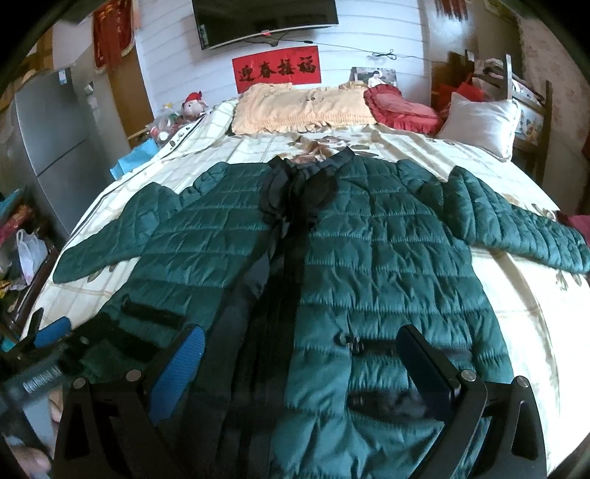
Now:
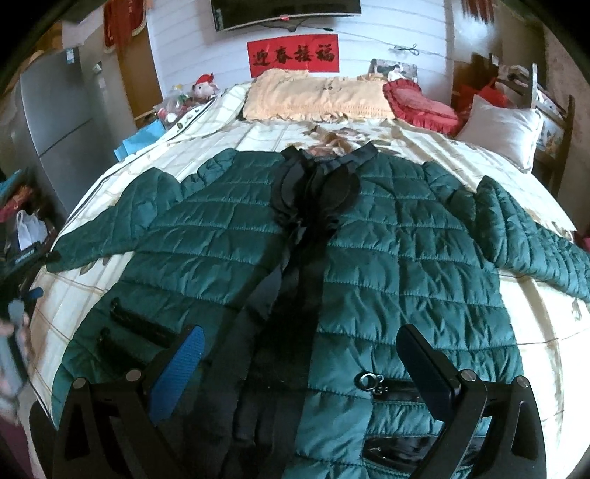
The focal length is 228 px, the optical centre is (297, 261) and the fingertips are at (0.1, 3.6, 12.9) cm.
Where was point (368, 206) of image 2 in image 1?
[345, 202]
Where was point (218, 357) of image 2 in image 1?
[217, 328]
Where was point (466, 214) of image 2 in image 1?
[434, 201]
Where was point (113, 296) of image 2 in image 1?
[123, 293]
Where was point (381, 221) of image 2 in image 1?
[356, 214]
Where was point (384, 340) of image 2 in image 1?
[358, 307]
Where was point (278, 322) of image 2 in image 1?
[268, 297]
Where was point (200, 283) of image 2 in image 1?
[201, 273]
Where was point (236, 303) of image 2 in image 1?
[232, 285]
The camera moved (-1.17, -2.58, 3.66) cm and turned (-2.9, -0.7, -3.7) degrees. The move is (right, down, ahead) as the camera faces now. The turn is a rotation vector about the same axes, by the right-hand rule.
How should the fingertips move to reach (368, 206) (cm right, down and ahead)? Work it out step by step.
Match in image 1: (345, 202)
Lens distortion: too large to triangulate
Depth ≈ 26.7 cm
Right of the camera ≈ 8.8 cm
Down from the camera ≈ -6.8 cm
Offset = (right, down, depth) − fingertips = (8.8, -6.8, 26.7) − (0.1, 3.6, 12.9) = (8.7, -10.4, 13.8) cm
Would closing now pinch that exact spot? no
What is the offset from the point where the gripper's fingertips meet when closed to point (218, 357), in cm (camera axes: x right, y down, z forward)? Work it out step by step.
Match in image 1: (217, 328)
Lens distortion: too large to triangulate
Depth ≈ 14.1 cm
Right of the camera ≈ -5.4 cm
Down from the camera ≈ 6.6 cm
Offset = (right, down, depth) − fingertips = (-5.4, 6.6, 14.1) − (0.1, 3.6, 12.9) = (-5.5, 3.0, 1.2) cm
Would closing now pinch that exact spot? no
